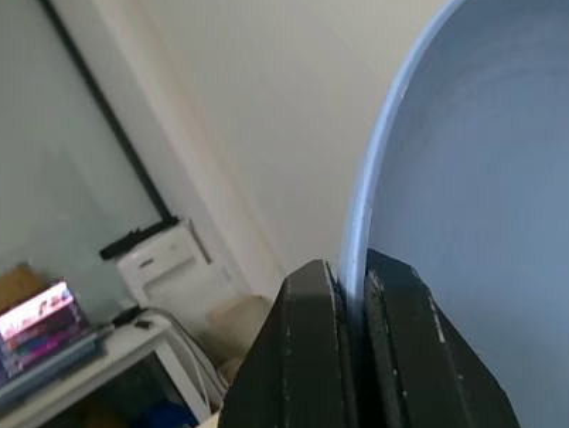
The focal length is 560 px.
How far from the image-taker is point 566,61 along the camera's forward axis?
148mm

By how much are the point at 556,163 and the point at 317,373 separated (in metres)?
0.109

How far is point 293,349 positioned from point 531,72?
0.108 meters

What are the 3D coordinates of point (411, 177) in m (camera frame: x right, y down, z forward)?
(0.027, -0.008, 0.119)

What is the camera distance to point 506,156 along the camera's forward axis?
13.7 cm

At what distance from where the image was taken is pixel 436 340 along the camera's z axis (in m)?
0.069

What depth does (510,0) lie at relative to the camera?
129mm

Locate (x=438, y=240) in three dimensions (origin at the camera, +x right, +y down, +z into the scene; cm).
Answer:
(3.4, 0.6, 12.2)

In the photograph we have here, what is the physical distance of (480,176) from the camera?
13.2 centimetres

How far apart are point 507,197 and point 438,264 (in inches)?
1.15

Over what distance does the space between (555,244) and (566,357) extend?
0.028 m

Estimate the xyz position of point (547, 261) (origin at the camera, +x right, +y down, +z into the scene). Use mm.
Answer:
(65, 12, 136)

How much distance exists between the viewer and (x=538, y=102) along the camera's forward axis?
14.3 cm

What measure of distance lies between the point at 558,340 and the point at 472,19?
0.252 ft

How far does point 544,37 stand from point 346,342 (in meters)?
0.109

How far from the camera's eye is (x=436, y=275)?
120 mm

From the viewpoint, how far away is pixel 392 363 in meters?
0.067

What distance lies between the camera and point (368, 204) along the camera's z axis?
8.8 cm
